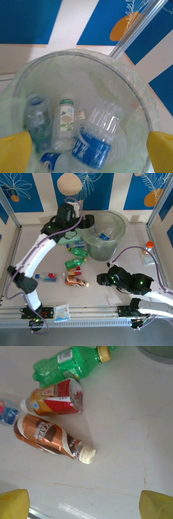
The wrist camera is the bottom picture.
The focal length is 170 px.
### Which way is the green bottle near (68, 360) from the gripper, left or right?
The green bottle near (68, 360)? left.

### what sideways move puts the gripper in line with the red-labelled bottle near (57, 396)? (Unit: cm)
Roughly 4.9 cm to the left.

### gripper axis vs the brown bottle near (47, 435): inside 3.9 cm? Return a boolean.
false

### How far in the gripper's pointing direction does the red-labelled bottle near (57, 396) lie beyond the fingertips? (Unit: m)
Roughly 0.233 m.

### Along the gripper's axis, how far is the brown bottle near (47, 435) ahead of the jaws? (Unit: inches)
That'd be 7.8 in.

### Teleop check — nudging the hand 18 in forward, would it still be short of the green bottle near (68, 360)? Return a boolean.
false

